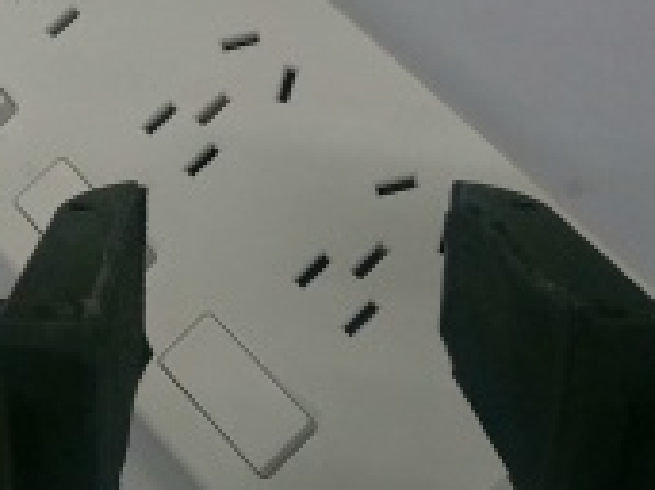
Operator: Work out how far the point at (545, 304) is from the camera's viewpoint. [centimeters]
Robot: 8.2
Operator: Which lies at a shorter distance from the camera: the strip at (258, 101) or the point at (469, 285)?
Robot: point at (469, 285)
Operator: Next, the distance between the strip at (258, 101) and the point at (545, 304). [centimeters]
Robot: 9.8
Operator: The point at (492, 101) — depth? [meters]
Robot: 0.194
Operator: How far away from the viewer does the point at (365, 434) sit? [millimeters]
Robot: 154
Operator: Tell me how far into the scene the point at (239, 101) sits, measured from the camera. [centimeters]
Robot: 16.6
